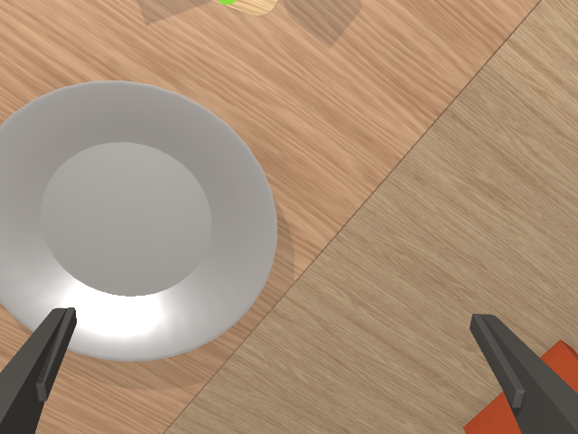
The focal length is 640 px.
Prompt: Gripper pointing at the spot at pixel x=168, y=64 with under 0.04 meters of offset from its axis? Yes or no?
Response: no

Prompt: Determine the axial distance between the fingertips and the plate at pixel x=122, y=219.
Response: 0.254 meters

Prompt: right shift needed to reach the plate at pixel x=122, y=219? Yes or no?
Response: no

Prompt: How far across, left or right, is the spot at pixel x=199, y=158 from the jaws?
Response: left: 0.033 meters

Prompt: What distance separates the spot at pixel x=199, y=158 from the camera?
Response: 0.402 meters

